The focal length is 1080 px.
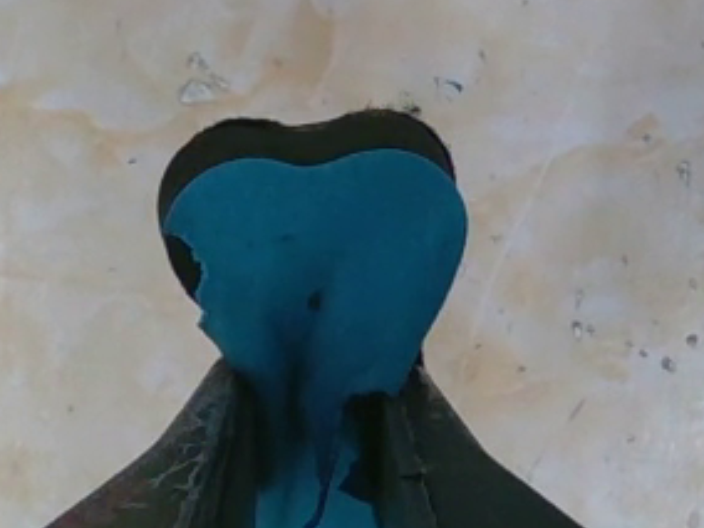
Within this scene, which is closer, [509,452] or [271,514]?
[271,514]

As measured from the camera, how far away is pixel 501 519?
0.091 meters

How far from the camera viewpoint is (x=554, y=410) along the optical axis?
0.798 ft

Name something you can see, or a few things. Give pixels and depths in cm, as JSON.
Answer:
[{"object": "blue eraser", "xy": [313, 254], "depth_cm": 12.3}]

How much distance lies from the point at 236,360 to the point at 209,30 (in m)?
0.135

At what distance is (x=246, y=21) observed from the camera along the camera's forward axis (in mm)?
244

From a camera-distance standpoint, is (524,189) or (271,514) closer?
(271,514)

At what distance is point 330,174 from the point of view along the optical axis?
120mm

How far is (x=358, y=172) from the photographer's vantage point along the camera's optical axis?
121 millimetres

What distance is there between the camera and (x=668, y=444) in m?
0.240

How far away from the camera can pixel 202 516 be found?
0.097 metres

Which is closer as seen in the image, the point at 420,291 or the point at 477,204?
the point at 420,291

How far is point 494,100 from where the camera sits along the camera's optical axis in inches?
9.38

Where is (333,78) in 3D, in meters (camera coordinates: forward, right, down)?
(0.243, -0.004, -0.042)

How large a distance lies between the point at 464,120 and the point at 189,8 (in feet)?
0.224

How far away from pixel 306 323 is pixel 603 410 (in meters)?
0.133

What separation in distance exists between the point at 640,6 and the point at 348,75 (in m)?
0.066

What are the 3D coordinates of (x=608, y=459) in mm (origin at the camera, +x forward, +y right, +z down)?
(242, 58, 44)
